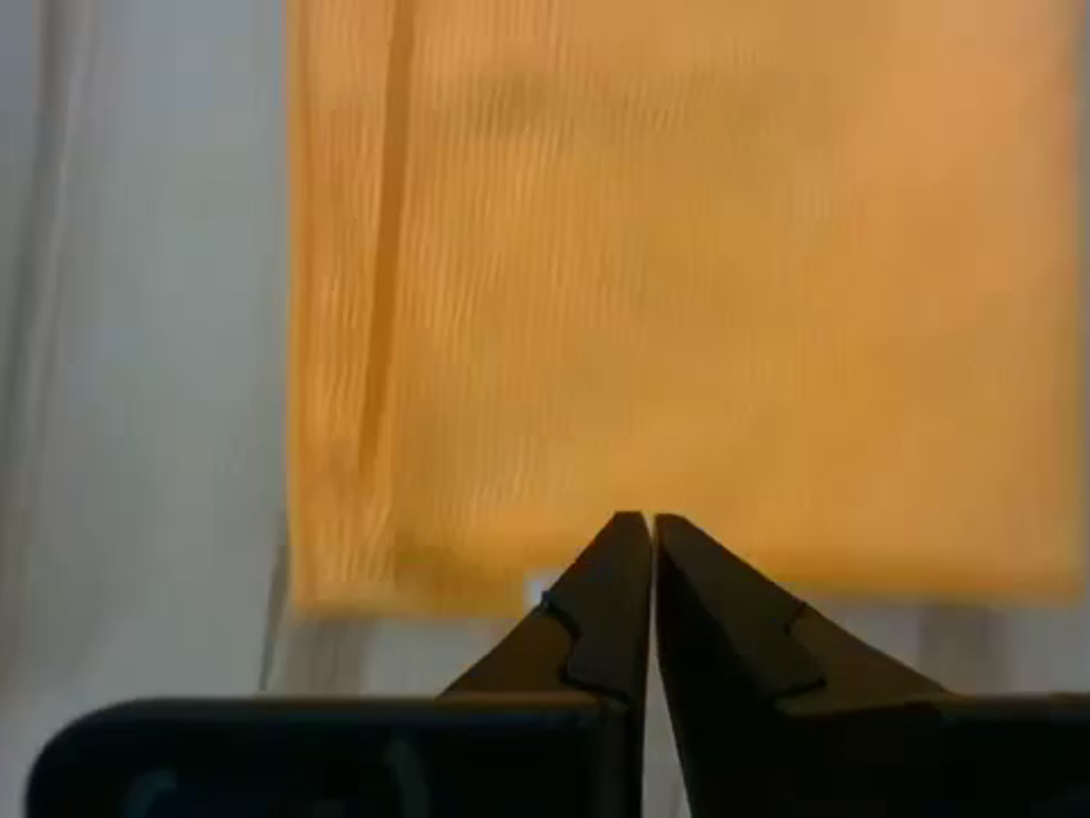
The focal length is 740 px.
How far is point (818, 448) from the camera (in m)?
0.145
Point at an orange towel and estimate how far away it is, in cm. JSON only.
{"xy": [691, 219], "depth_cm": 14.6}
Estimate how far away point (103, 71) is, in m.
0.143
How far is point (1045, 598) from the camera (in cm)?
14.6
